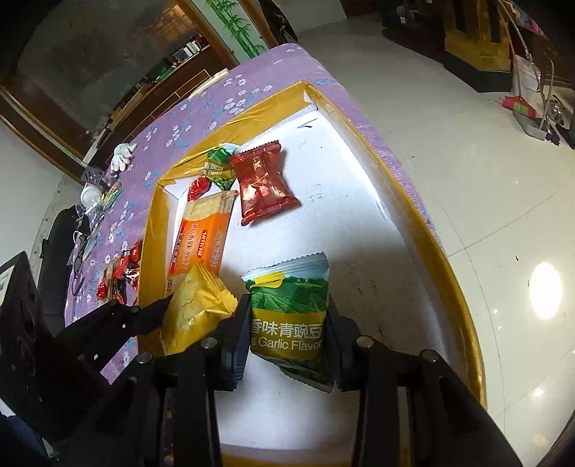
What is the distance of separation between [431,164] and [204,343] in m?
1.25

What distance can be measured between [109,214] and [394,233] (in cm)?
61.7

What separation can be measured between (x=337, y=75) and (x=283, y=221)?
211.2 cm

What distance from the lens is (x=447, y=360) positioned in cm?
8.8

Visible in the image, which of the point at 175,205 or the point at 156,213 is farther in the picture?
the point at 175,205

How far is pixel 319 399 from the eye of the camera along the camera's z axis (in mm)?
114

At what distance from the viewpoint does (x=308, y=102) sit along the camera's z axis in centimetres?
21.5

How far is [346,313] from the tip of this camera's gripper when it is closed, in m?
0.04

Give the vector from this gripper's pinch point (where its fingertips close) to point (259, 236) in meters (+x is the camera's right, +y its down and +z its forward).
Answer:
(-0.024, -0.041, 0.058)

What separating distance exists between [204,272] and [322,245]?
0.09m

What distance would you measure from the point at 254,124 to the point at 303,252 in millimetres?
168

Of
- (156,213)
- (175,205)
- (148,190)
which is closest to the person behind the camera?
(156,213)

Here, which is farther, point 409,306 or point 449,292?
point 409,306

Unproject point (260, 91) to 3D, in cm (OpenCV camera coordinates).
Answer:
(-4.9, -27.4, 33.4)

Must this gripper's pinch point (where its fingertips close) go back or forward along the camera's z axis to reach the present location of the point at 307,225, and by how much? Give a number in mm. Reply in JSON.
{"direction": "forward", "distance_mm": 40}

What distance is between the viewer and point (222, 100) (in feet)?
1.28

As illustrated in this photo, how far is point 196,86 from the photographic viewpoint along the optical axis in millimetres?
924

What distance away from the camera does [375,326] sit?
118 mm

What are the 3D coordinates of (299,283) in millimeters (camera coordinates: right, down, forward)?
(6, 21, 108)

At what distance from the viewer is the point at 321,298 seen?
0.10 metres

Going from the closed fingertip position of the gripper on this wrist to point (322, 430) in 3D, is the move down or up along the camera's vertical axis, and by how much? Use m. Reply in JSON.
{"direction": "down", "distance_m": 0.085}

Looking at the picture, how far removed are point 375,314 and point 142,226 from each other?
35.9cm

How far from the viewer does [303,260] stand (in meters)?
0.11

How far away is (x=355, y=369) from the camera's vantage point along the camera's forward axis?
0.224 feet

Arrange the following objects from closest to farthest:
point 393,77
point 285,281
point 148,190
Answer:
point 285,281 → point 148,190 → point 393,77

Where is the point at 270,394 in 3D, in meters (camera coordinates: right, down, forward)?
(-0.011, 0.108, 0.128)

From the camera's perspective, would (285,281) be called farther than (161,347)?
No
